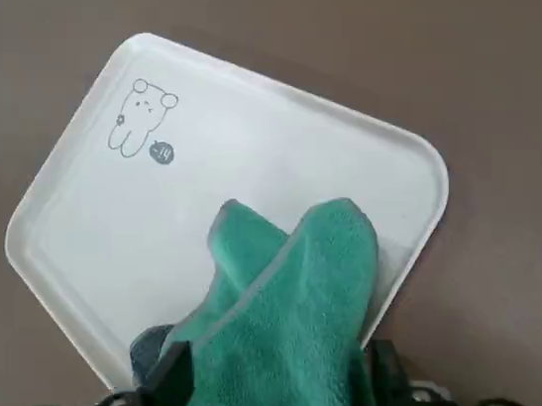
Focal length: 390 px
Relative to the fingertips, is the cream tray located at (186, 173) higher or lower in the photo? higher
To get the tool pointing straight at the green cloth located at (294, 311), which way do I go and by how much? 0.2 inches right and 0.5 inches up
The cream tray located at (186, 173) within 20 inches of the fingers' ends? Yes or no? yes
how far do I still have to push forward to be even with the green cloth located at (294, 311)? ~0.4 inches
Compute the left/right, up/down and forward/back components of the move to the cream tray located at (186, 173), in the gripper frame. 3.0 inches left, 2.7 inches up and 5.0 inches forward
